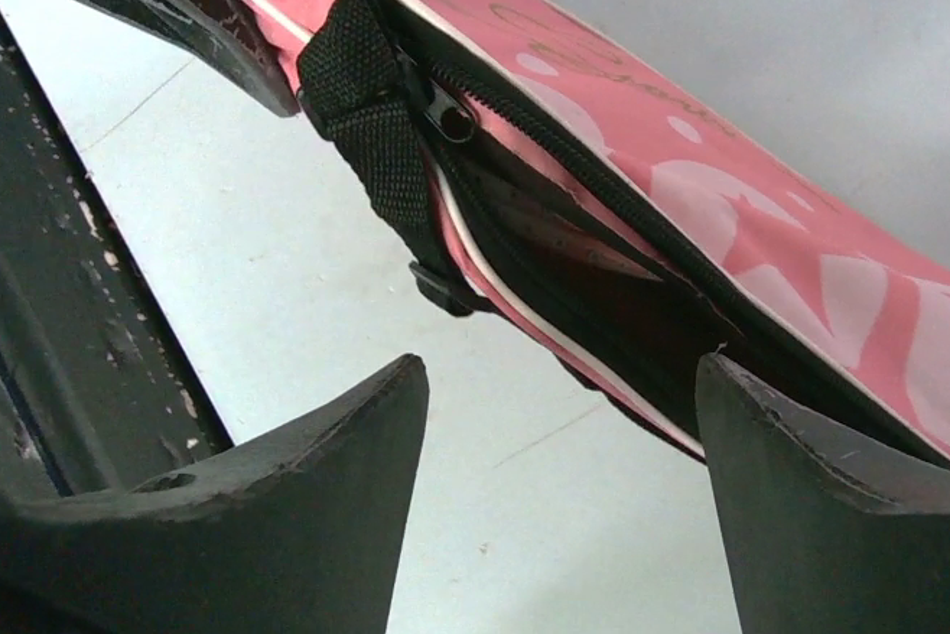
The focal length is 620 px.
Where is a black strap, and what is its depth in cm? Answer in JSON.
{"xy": [354, 97], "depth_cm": 13.3}
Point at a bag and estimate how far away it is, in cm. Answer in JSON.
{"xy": [595, 215], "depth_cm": 15.5}
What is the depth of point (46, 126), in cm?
29.9
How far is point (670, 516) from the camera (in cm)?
29.9
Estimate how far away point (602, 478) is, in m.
0.299
